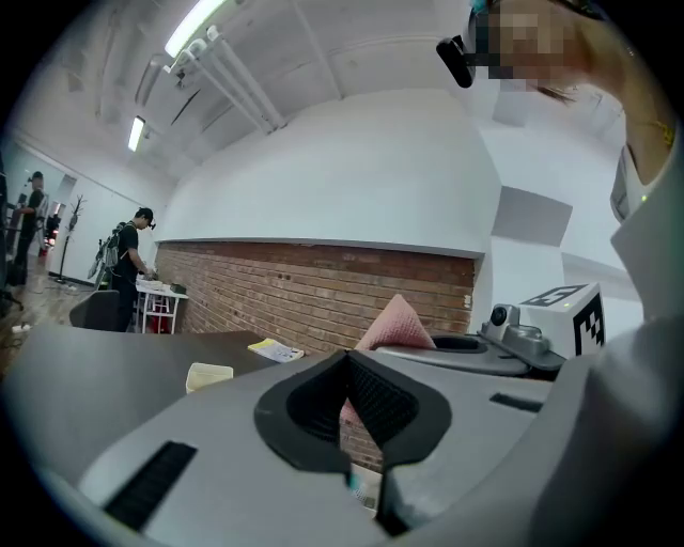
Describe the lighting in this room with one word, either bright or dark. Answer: Bright
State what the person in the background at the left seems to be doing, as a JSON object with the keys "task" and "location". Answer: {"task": "handling items", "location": "white table by the brick wall"}
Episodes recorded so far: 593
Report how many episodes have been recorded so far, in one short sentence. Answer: 593 episodes have been recorded so far.
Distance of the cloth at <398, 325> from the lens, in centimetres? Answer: 10 cm
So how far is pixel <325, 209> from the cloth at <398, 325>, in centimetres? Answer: 90 cm
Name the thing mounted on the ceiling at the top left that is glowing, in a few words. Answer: A long fluorescent-style light
